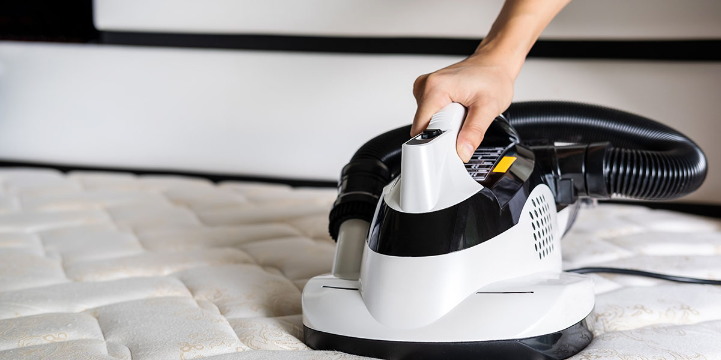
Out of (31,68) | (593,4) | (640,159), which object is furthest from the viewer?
(31,68)

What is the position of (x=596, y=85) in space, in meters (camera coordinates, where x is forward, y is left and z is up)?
(1.77, -0.69, 0.28)

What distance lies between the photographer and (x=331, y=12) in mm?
1877

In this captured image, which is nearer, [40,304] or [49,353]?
[49,353]

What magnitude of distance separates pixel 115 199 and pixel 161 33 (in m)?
0.71

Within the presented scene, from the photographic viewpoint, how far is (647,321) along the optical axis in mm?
784

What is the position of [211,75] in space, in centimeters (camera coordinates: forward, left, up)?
(197, 48, 34)

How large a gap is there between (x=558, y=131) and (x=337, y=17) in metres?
0.98

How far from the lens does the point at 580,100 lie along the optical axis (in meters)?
1.79

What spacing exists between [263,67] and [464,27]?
643 millimetres

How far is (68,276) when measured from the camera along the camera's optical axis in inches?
37.3

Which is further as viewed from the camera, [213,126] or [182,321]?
[213,126]

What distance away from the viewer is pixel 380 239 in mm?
625

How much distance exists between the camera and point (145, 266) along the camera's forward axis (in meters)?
0.98

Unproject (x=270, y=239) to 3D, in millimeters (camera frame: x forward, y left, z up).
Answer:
(1204, 179, -117)

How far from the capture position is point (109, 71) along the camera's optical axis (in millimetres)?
2006

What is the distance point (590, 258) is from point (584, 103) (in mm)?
288

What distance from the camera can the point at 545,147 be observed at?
91 centimetres

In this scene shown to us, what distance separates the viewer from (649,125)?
1090mm

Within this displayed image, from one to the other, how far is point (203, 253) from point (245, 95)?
1.00 meters

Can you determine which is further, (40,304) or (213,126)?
(213,126)

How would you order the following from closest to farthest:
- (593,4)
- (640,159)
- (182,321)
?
1. (182,321)
2. (640,159)
3. (593,4)

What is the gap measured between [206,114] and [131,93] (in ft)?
0.85
